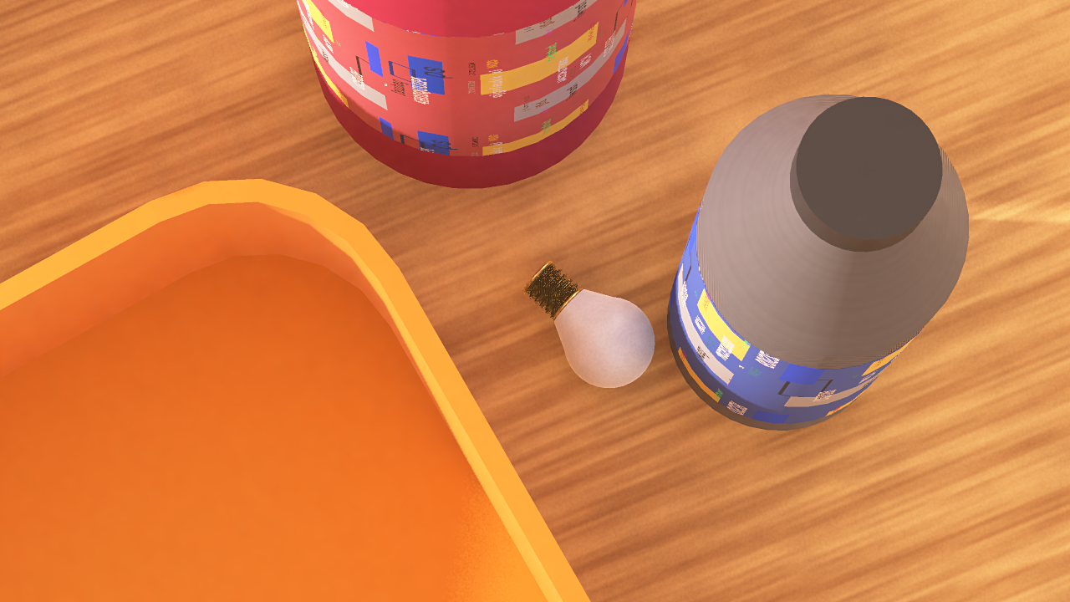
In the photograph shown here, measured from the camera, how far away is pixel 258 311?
0.738 metres

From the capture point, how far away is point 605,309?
720 mm

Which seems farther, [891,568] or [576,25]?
[891,568]

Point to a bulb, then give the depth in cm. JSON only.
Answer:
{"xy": [594, 329], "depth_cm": 71.7}

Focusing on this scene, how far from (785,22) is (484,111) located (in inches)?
5.09

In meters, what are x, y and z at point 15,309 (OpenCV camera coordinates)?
(-0.129, 0.002, 0.676)

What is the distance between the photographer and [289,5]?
756mm

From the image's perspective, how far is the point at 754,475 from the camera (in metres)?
0.735

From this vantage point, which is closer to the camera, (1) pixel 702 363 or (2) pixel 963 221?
(2) pixel 963 221

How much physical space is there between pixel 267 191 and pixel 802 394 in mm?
141

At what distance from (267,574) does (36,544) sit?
0.062 m

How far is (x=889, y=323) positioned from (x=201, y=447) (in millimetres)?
216

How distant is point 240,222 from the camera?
0.697 metres

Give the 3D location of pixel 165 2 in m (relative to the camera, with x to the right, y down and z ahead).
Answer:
(-0.102, -0.083, 0.756)

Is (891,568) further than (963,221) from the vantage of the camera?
Yes

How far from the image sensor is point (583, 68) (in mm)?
663

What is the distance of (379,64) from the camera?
635 mm

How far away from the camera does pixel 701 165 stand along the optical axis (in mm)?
749
